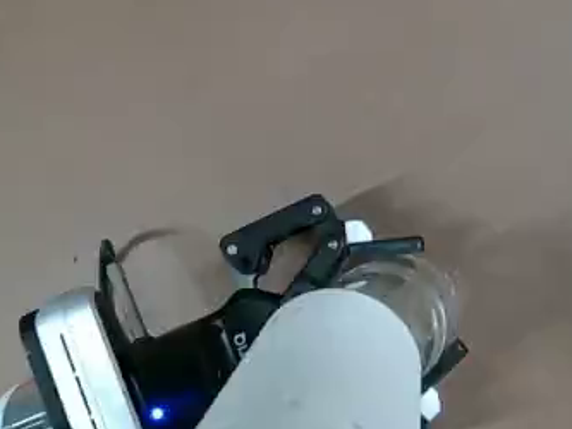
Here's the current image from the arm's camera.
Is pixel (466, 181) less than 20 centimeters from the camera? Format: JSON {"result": false}
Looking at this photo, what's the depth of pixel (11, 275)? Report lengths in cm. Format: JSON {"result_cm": 44.8}
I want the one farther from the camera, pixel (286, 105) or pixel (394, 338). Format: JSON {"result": "pixel (286, 105)"}
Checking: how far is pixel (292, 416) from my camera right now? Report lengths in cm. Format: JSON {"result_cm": 13.5}
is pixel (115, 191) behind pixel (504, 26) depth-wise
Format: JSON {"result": true}
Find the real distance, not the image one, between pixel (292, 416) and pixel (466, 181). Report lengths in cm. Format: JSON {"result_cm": 25.7}
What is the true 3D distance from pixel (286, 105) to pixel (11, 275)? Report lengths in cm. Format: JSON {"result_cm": 21.6}
